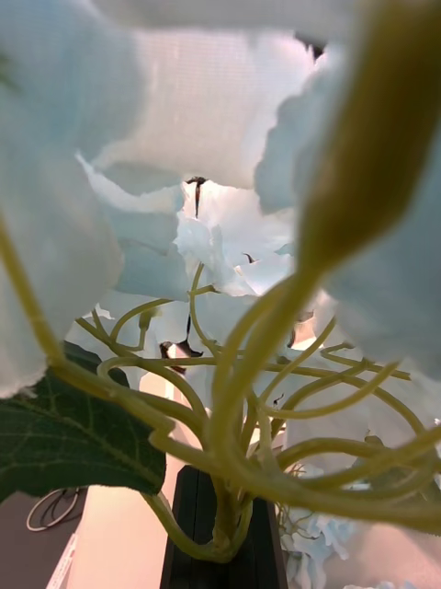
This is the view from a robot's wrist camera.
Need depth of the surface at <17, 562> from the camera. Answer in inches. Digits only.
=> 57.4
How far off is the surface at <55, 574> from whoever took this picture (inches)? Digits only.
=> 52.7
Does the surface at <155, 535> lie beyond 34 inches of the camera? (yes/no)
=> No.
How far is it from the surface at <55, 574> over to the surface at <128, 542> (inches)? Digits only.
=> 46.9
